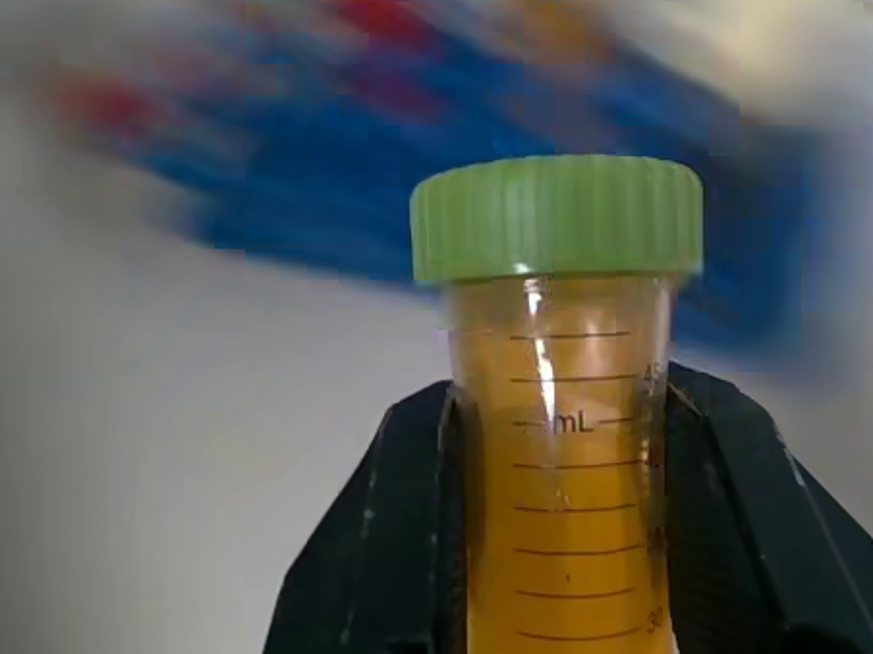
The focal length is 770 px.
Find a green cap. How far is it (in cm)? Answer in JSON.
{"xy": [566, 215], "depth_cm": 8.1}
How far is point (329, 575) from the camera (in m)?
0.07
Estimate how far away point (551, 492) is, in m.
0.09
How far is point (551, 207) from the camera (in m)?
0.08
